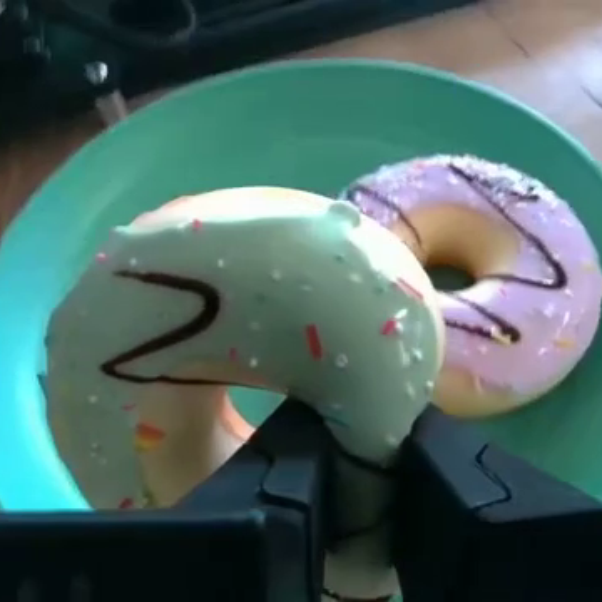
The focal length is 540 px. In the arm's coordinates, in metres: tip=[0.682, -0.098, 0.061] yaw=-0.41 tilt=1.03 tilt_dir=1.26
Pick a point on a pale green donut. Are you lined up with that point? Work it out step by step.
Pale green donut: at (246, 328)
Spot straight below the gripper: (357, 394)
Error right in the picture ≈ -0.015 m
Error up in the picture ≈ -0.006 m (measured in the arm's xy plane; from this camera angle, the point appears above the landing spot)
Picture right, in the arm's axes = (cos(yaw), sin(yaw)) = (cos(-0.41), sin(-0.41)) = (0.917, -0.399)
Picture up, in the arm's axes = (-sin(yaw), cos(yaw)) = (0.399, 0.917)
Move = error right × picture right + error up × picture up = -0.015 × (0.917, -0.399) + (-0.006) × (0.399, 0.917) = (-0.016, 0.000) m
Target = tip + move = (0.682, -0.098) + (-0.016, 0.000) = (0.666, -0.098) m
Distance to move = √((-0.016)² + 0.000²) = 0.016 m
Lined up (within 0.02 m)? 0.016 < 0.02, so yes
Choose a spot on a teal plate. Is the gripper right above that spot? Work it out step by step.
Teal plate: at (564, 435)
Spot straight below the gripper: (357, 394)
Error right in the picture ≈ 0.048 m
Error up in the picture ≈ 0.003 m
Picture right, in the arm's axes = (cos(yaw), sin(yaw)) = (cos(-0.41), sin(-0.41)) = (0.917, -0.399)
Picture up, in the arm's axes = (-sin(yaw), cos(yaw)) = (0.399, 0.917)
Move = error right × picture right + error up × picture up = 0.048 × (0.917, -0.399) + 0.003 × (0.399, 0.917) = (0.045, -0.016) m
Target = tip + move = (0.682, -0.098) + (0.045, -0.016) = (0.727, -0.114) m
Distance to move = √(0.045² + (-0.016)²) = 0.048 m
Lined up (within 0.02 m)? 0.048 ≥ 0.02, so no
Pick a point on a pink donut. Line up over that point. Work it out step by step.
Pink donut: at (499, 318)
Spot straight below the gripper: (357, 394)
Error right in the picture ≈ 0.035 m
Error up in the picture ≈ 0.027 m
Picture right, in the arm's axes = (cos(yaw), sin(yaw)) = (cos(-0.41), sin(-0.41)) = (0.917, -0.399)
Picture up, in the arm's axes = (-sin(yaw), cos(yaw)) = (0.399, 0.917)
Move = error right × picture right + error up × picture up = 0.035 × (0.917, -0.399) + 0.027 × (0.399, 0.917) = (0.043, 0.011) m
Target = tip + move = (0.682, -0.098) + (0.043, 0.011) = (0.725, -0.087) m
Distance to move = √(0.043² + 0.011²) = 0.044 m
Lined up to begin with (within 0.02 m)? 0.044 ≥ 0.02, so no
